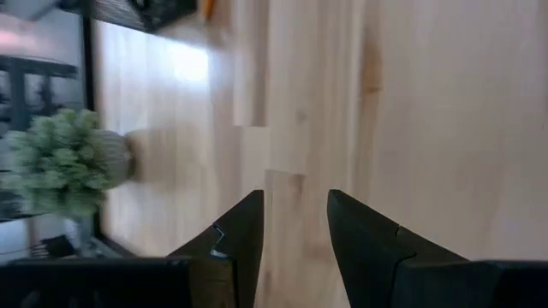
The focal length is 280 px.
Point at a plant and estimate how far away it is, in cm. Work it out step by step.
Location: (57, 176)
Opposite edges: (42, 116), (64, 215)
Span in the image = √((64 - 42)² + (215 - 116)²) = 101 px
Actual span ≈ 13.0 cm
Depth = focal length × actual span / span in the image = 280 × 13.0 / 101 = 36.0 cm
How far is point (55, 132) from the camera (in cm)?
34.3
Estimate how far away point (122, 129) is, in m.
0.448
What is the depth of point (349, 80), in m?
0.204
